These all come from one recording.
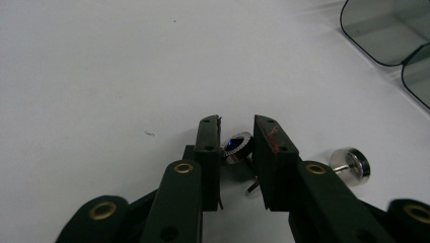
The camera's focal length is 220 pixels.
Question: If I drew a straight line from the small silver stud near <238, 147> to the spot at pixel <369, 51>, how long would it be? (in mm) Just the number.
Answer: 140

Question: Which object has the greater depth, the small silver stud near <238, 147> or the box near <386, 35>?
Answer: box

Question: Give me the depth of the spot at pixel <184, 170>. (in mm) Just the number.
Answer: 66

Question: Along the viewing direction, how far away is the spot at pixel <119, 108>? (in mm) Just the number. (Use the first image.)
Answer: 121

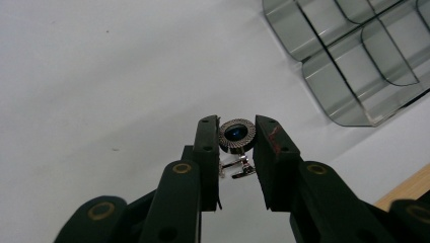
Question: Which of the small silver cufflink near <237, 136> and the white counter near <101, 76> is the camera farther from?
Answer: white counter

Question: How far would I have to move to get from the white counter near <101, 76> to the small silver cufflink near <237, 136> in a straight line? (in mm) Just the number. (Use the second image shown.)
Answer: 133

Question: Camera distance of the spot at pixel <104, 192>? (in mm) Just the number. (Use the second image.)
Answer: 170

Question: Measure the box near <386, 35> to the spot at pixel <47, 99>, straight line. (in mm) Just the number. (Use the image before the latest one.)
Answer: 240

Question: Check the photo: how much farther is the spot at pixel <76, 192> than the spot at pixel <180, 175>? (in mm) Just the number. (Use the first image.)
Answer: 33

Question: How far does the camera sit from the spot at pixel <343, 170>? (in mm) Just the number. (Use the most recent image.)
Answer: 183

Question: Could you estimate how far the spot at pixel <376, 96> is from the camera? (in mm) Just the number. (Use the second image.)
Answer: 184

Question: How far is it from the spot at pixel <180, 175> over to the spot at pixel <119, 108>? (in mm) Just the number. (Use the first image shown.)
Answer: 75

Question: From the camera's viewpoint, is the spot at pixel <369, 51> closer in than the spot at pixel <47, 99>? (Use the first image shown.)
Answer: No

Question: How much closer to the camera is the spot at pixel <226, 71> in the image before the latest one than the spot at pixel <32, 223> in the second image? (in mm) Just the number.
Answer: 25

